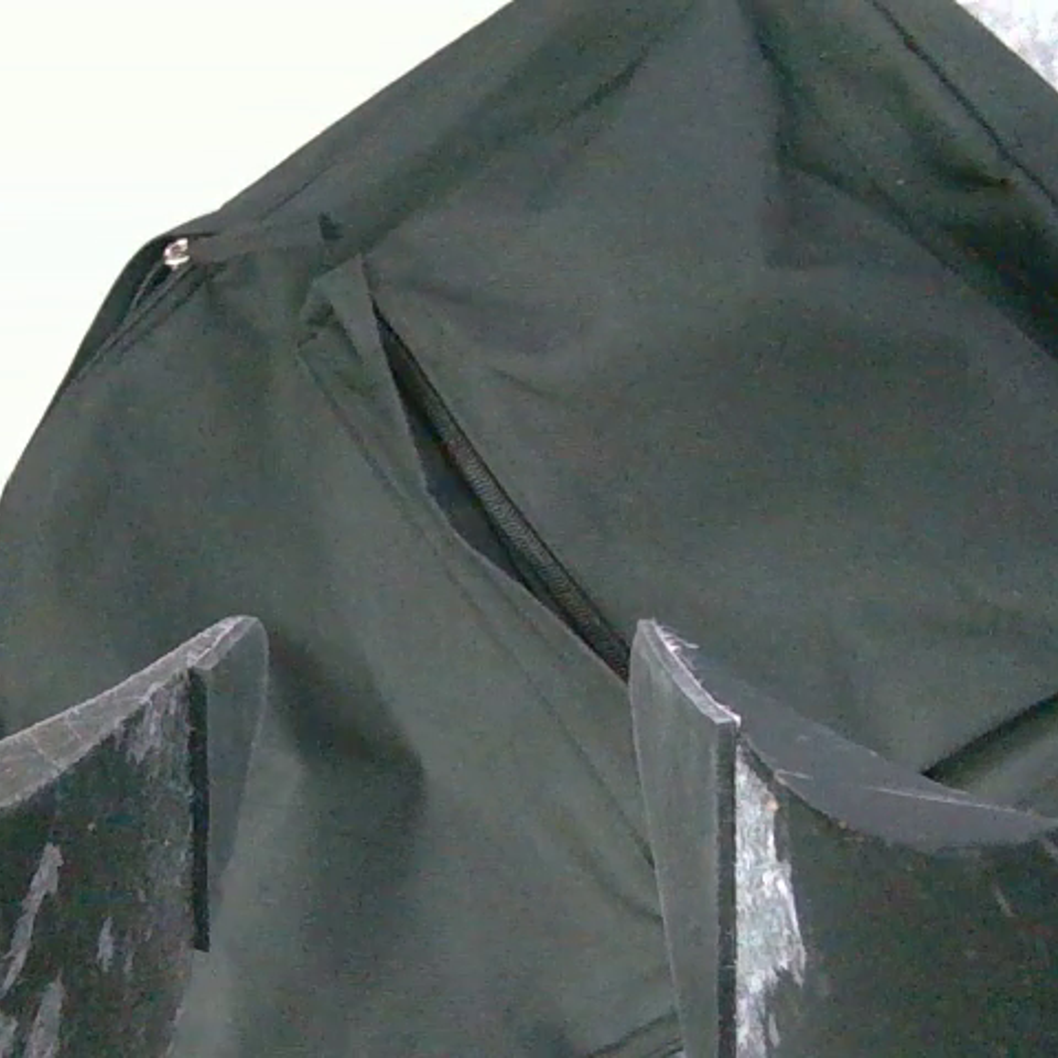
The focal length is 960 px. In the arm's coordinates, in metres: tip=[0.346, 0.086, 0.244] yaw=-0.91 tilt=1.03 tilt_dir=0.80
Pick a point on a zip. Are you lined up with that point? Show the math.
Zip: pixel (547, 578)
Spot straight below the gripper: (591, 656)
Error right in the image: about -0.012 m
Error up in the image: about 0.025 m
Image right, in the arm's axes = (cos(yaw), sin(yaw)) = (cos(-0.91), sin(-0.91)) = (0.614, -0.790)
Image up, in the arm's axes = (-sin(yaw), cos(yaw)) = (0.790, 0.614)
Move = error right * image right + error up * image up = -0.012 * (0.614, -0.790) + 0.025 * (0.790, 0.614) = (0.012, 0.025) m
Target = tip + move = (0.346, 0.086) + (0.012, 0.025) = (0.358, 0.111) m
Length of the move = sqrt(0.012^2 + 0.025^2) = 0.028 m
Lined up (within 0.02 m)? 0.028 >= 0.02, so no
